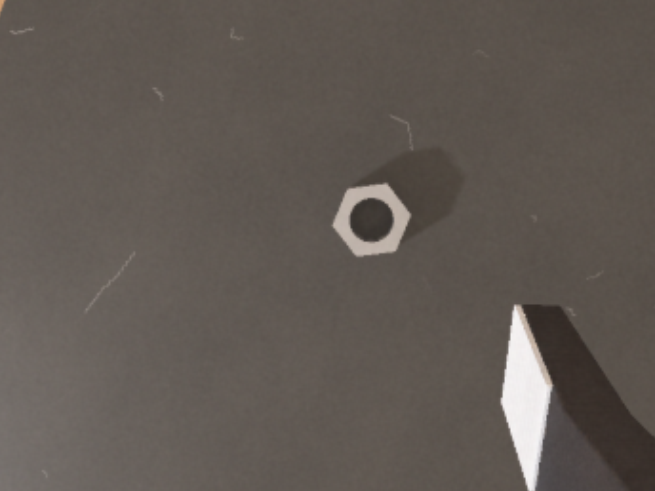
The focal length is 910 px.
[request] What's the camera's distance to the nut located at 368,244? Round it.
[reply] around 22 cm
[request] how far is the spot at 417,0 from the nut located at 368,244 in real life
Round it.
[reply] around 6 cm
[request] Let me know the depth of the spot at 417,0. Round it.
[reply] around 22 cm
[request] Length of the straight line joining the spot at 555,202 and the spot at 111,236? Round it.
[reply] around 11 cm
[request] What's the camera depth reading for the spot at 170,107? Round it.
[reply] around 22 cm
[request] How far apart are the spot at 254,294 and the spot at 170,107 in real space, point to point? Round it.
[reply] around 5 cm
